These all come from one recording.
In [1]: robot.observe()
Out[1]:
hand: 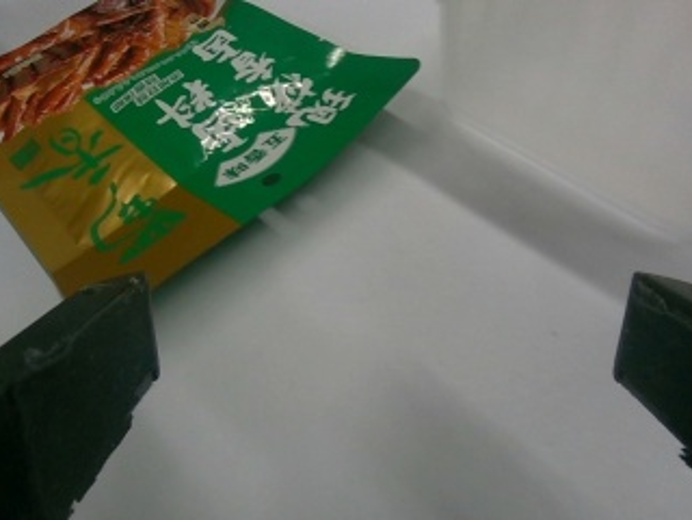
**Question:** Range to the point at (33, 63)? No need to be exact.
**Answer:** 25 cm.

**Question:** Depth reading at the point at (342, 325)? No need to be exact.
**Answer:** 16 cm.

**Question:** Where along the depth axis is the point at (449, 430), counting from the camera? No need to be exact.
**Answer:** 14 cm.

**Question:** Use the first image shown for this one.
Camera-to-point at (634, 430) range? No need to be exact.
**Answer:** 14 cm.

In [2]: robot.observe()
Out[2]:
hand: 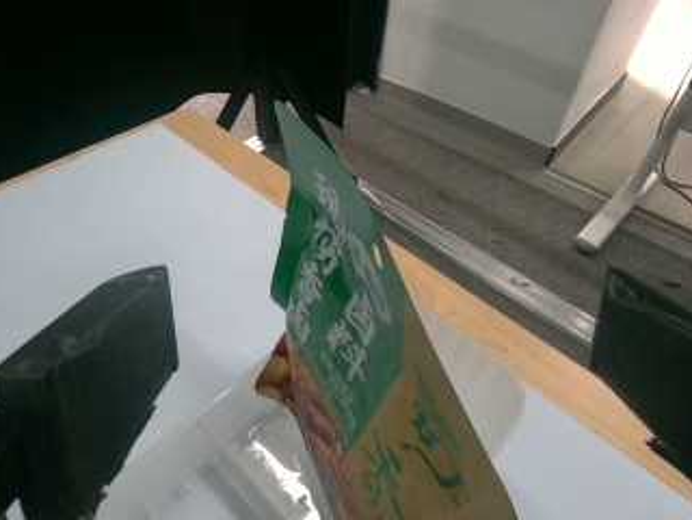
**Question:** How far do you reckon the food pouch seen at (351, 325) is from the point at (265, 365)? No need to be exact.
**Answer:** 13 cm.

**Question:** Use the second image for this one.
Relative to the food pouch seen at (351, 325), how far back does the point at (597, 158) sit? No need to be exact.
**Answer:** 151 cm.

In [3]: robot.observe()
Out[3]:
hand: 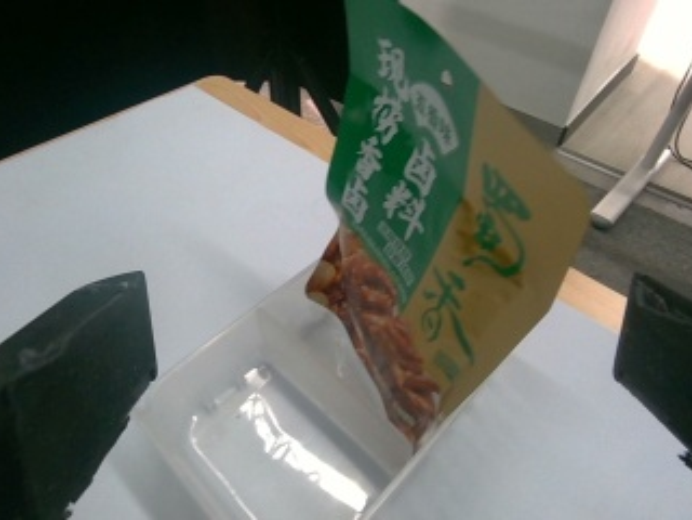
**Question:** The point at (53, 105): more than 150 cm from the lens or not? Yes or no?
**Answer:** No.

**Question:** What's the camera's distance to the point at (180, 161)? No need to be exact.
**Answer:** 51 cm.

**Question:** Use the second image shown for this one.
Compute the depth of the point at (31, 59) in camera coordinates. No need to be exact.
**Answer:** 97 cm.

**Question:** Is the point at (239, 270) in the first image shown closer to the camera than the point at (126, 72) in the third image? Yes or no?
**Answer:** Yes.

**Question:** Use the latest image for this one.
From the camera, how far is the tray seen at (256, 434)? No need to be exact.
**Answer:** 31 cm.

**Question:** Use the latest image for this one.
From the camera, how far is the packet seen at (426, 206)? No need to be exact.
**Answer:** 22 cm.

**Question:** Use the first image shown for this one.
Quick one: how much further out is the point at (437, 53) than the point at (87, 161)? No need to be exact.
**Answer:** 5 cm.

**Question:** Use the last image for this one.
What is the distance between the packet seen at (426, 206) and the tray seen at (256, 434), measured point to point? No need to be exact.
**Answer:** 19 cm.

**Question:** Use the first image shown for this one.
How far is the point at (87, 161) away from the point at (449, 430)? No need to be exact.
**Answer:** 18 cm.

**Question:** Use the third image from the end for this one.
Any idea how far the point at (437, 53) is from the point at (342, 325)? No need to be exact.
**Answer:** 17 cm.

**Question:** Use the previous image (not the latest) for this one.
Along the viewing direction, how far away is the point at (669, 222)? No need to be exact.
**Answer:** 150 cm.

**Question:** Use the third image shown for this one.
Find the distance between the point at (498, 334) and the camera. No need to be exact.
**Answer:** 19 cm.

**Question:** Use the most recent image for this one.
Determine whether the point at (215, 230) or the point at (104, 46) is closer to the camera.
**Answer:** The point at (215, 230).

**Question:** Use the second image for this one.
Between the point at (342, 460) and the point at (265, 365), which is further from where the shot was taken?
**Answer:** The point at (265, 365).

